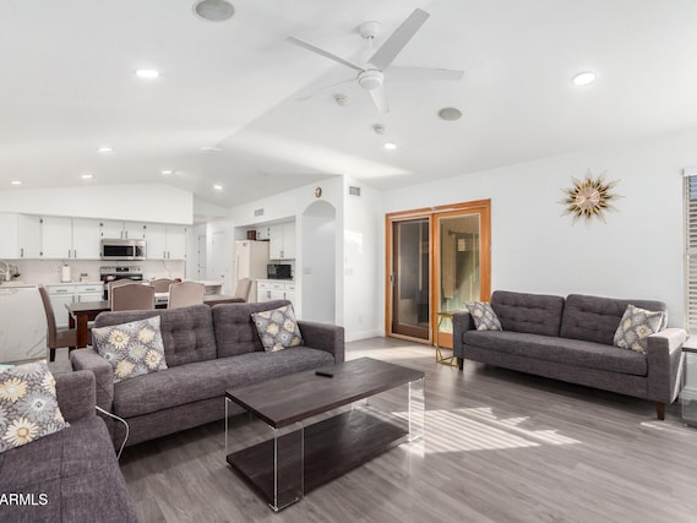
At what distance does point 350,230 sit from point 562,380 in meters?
3.56

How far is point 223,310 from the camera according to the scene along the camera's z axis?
3433 millimetres

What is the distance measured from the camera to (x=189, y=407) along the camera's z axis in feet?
8.54

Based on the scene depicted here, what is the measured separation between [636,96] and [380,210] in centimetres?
388

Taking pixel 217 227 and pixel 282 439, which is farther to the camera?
pixel 217 227

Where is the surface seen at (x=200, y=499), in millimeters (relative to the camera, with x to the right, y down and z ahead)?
(-778, 1249, 2034)

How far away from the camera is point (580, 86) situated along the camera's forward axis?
3.10m

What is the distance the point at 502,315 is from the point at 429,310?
1463 millimetres

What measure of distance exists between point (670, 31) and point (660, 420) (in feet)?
9.24

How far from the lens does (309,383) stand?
2.51m

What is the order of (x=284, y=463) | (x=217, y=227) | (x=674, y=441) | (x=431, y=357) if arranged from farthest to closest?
(x=217, y=227), (x=431, y=357), (x=674, y=441), (x=284, y=463)

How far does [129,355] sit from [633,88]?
4.33 meters

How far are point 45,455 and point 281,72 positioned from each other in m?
2.82

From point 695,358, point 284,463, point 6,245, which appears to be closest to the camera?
point 284,463

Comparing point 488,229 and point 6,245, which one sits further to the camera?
point 6,245

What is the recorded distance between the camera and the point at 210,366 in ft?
9.61

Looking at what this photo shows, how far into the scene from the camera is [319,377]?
264 centimetres

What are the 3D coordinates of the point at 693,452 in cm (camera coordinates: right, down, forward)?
(227, 125, 250)

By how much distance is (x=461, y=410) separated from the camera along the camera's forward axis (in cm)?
324

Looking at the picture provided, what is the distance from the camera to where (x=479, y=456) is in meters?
2.48

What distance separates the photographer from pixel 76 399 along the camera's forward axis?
6.55 ft

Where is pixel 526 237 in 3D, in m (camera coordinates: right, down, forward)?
(2.22, -0.30, 4.78)

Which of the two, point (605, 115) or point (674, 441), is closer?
point (674, 441)
